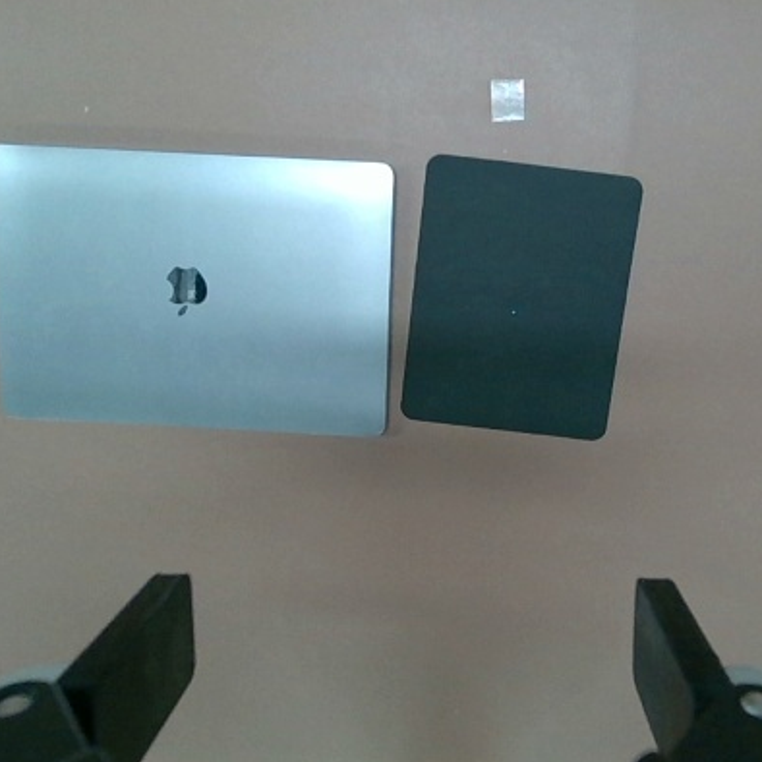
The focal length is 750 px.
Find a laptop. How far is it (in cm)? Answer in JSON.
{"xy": [182, 289], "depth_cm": 56.5}
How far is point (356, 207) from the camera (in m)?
0.56
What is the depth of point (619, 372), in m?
0.58
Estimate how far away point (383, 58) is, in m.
0.55
